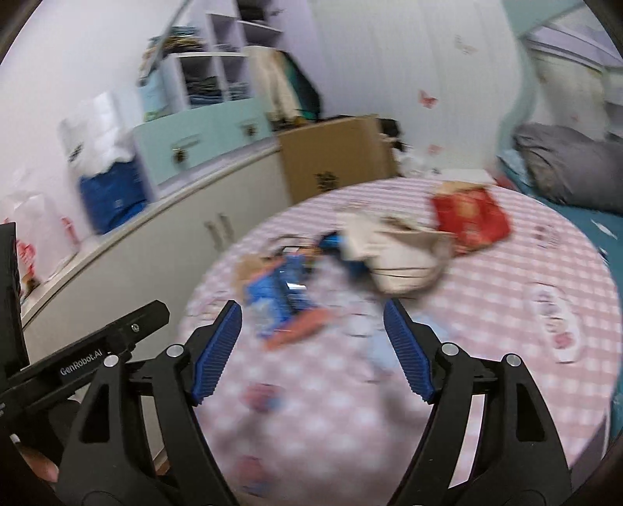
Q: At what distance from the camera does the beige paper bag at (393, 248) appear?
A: 216 mm
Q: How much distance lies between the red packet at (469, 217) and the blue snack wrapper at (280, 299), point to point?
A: 222 mm
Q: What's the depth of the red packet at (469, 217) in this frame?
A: 231 mm
